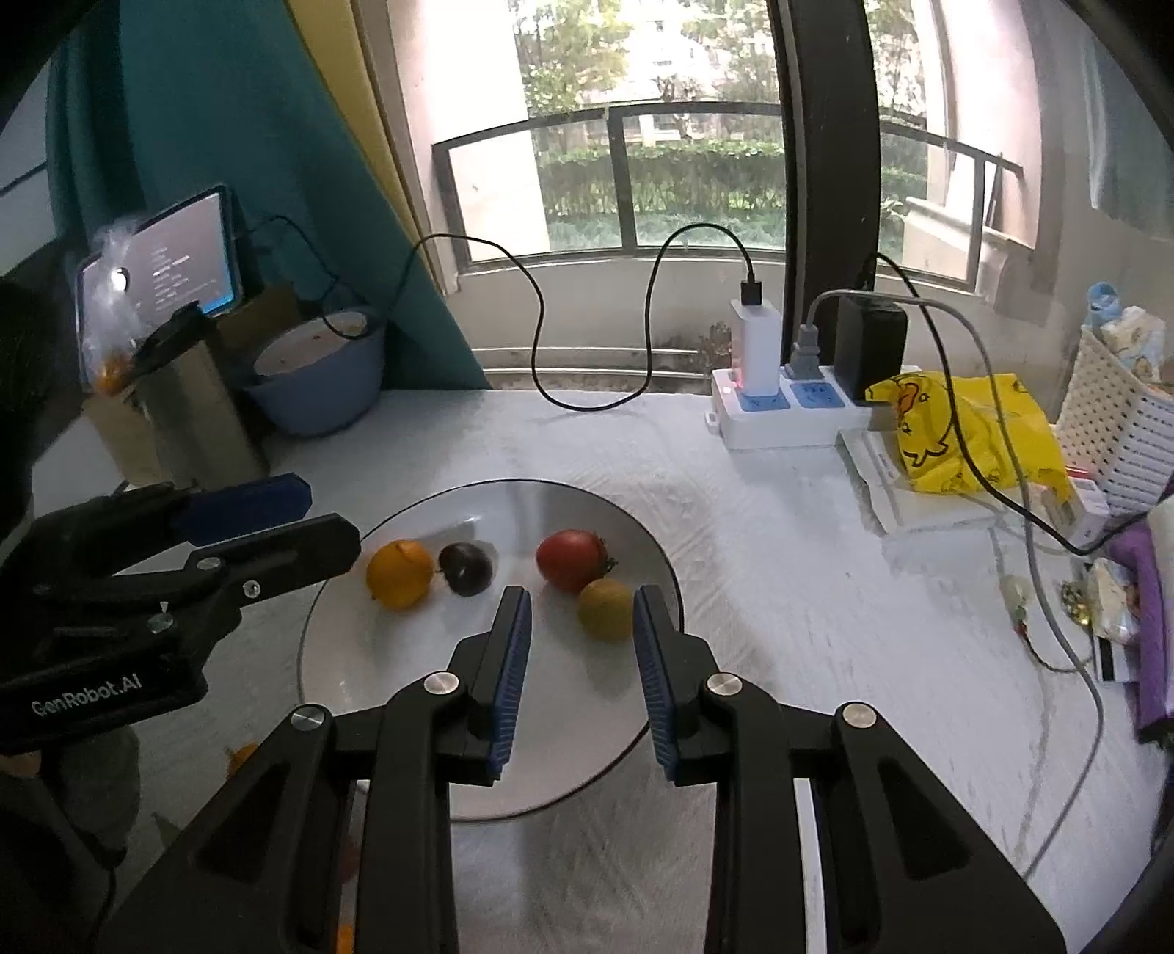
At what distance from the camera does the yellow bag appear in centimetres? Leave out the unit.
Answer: 17.1
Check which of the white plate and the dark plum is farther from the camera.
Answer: dark plum
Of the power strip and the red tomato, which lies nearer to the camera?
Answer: red tomato
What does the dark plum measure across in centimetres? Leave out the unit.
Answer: 2.5
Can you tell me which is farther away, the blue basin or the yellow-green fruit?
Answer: blue basin
